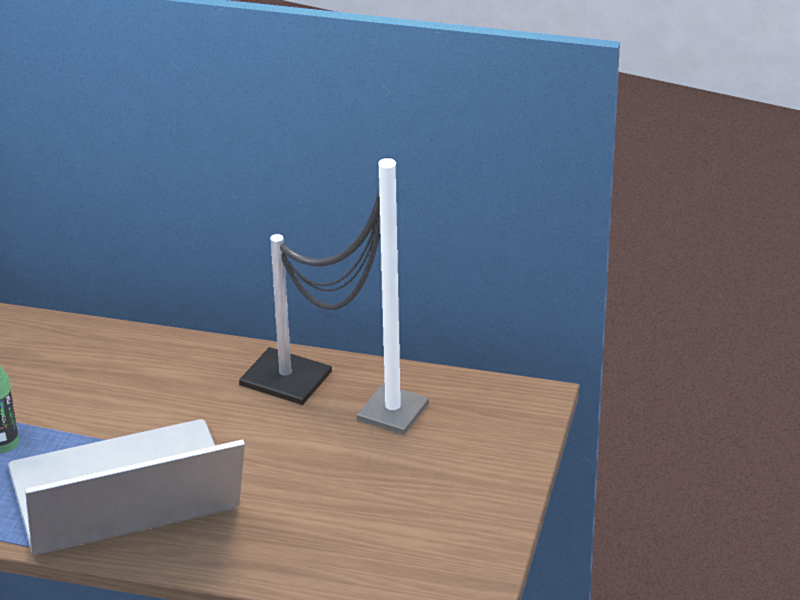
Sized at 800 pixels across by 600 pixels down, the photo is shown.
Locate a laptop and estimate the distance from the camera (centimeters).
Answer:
(125,487), 280.4 centimeters

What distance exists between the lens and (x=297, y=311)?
11.382 ft

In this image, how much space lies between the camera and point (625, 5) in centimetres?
566.9

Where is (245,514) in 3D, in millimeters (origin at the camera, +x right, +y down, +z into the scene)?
(-225, 312, 2960)

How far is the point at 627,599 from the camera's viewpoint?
13.408ft

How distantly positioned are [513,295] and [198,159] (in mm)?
562

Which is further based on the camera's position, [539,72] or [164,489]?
[539,72]

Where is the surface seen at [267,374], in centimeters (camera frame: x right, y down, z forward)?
(-20.8, 11.7, 320.1)

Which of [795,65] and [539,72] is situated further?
[795,65]

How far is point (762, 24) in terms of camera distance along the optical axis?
5515 mm

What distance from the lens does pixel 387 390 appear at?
3105 millimetres

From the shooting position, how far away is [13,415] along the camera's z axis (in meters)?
3.060

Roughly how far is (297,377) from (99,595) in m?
1.034

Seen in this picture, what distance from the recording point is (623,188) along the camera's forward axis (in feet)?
17.407

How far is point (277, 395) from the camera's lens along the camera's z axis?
10.408 ft

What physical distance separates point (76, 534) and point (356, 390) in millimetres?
532

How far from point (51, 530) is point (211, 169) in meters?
0.751

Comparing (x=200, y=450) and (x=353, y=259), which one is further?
(x=353, y=259)
